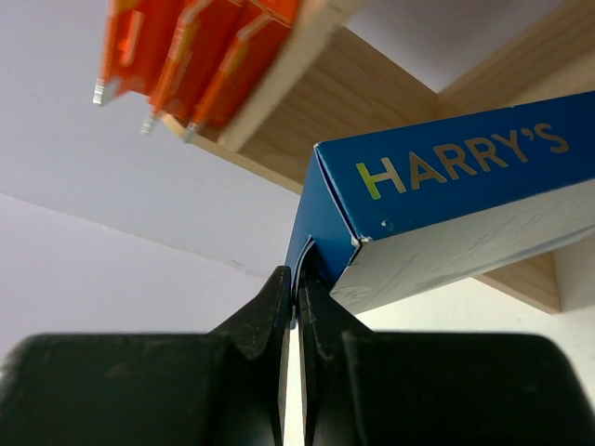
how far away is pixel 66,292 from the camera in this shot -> 77.0 cm
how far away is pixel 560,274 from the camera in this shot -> 43.0 cm
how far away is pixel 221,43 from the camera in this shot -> 18.2 cm
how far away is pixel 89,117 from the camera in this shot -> 55.4 cm
